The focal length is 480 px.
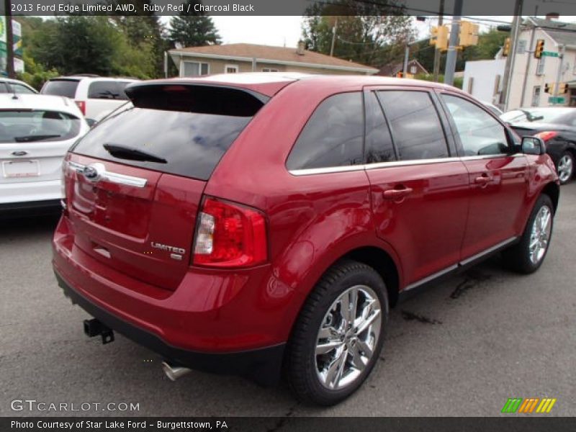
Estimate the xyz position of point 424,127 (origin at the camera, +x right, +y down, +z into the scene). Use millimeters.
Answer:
(878, -572, 3111)

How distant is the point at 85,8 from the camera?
33031mm

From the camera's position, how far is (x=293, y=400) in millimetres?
2629

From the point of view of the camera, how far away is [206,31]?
69.2 m

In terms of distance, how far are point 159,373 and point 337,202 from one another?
4.83ft

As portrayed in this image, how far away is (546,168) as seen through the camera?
14.5 feet

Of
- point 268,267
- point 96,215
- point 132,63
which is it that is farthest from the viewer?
point 132,63

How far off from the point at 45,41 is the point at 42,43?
1.55 feet

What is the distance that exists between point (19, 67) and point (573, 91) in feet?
132

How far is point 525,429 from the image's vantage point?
2469 millimetres

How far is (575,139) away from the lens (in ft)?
30.5

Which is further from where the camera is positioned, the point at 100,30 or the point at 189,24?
the point at 189,24

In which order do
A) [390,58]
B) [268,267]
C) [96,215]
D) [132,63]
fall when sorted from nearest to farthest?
1. [268,267]
2. [96,215]
3. [132,63]
4. [390,58]

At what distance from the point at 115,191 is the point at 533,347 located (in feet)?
9.24

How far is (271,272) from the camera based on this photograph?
2107mm

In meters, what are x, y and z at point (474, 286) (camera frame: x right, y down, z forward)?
(1.64, 0.62, 4.27)

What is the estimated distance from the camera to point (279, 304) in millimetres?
2143

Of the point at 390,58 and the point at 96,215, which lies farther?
the point at 390,58

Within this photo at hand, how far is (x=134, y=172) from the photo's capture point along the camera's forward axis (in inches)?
90.5

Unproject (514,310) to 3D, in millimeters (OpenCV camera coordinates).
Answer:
(1776, 743, 3793)

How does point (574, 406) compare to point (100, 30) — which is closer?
point (574, 406)

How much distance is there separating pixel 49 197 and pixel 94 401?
3.00 meters

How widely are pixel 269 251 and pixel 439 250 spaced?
151cm
